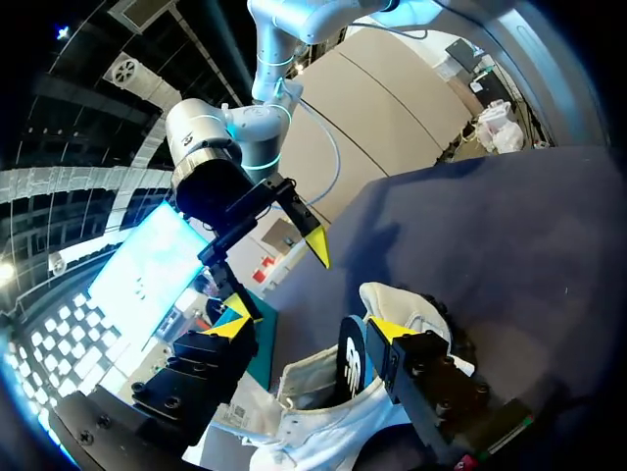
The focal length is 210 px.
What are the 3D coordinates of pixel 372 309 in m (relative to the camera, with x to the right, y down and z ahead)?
(0.040, 0.045, 0.126)

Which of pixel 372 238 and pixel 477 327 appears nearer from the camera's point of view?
pixel 477 327

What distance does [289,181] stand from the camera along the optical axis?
0.670 feet

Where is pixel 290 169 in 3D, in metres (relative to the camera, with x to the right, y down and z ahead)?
(-0.225, -0.749, 2.096)

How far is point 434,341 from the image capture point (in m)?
0.07

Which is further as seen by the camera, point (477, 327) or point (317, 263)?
point (317, 263)

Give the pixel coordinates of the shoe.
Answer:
[333,422]

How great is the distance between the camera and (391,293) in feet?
0.43

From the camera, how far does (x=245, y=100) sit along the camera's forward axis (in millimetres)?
5371

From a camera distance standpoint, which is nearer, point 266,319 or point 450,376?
point 450,376

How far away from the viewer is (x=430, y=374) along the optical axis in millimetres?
55

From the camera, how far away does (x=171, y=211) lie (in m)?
1.39

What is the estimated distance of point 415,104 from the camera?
181.1 cm

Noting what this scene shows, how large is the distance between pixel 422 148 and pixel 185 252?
8.536 ft

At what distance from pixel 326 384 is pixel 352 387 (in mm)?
47

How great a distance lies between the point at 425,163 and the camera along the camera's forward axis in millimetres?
2052

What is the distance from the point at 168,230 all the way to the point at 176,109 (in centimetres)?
139.7

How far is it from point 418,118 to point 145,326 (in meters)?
3.27
